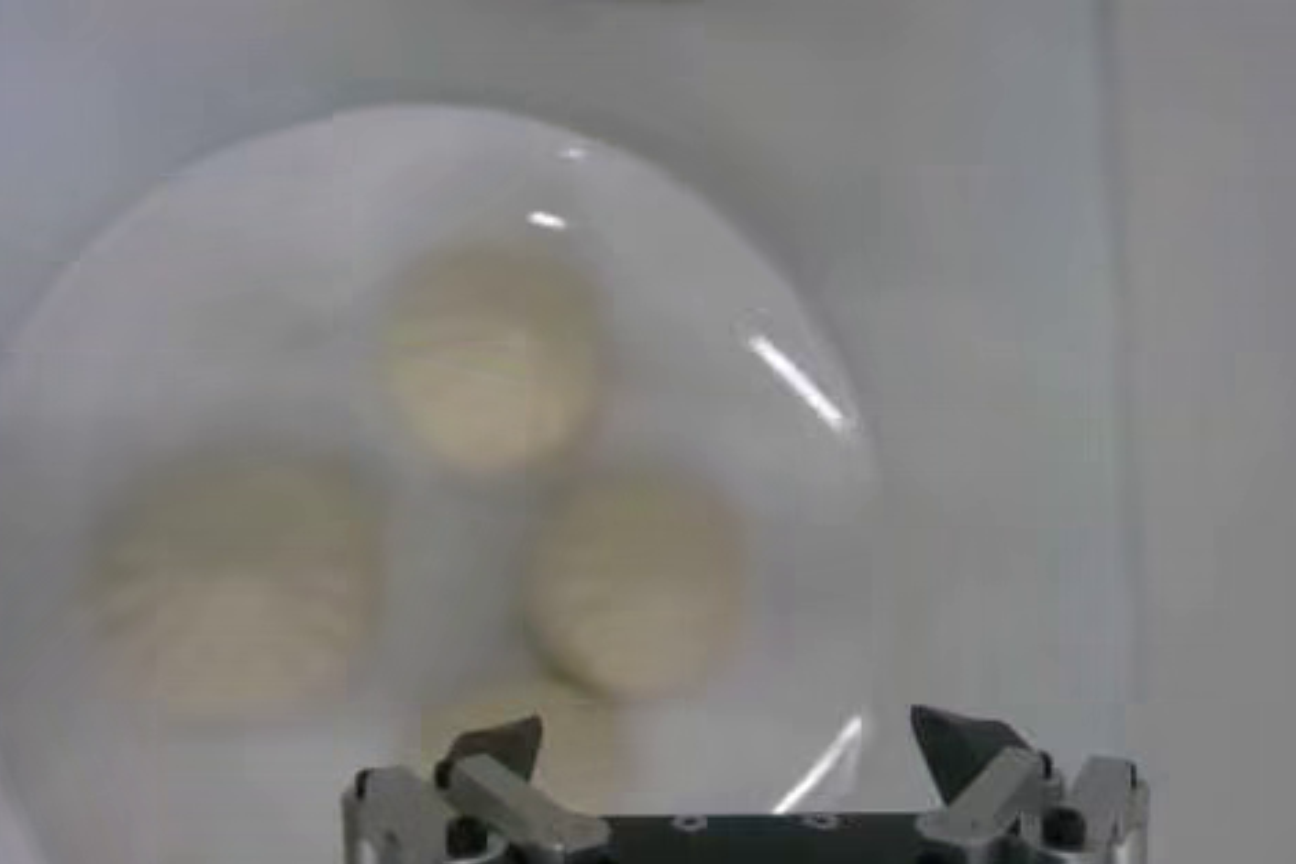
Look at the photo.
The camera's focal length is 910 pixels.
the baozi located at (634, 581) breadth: 84 millimeters
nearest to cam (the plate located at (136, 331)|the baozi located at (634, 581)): the plate
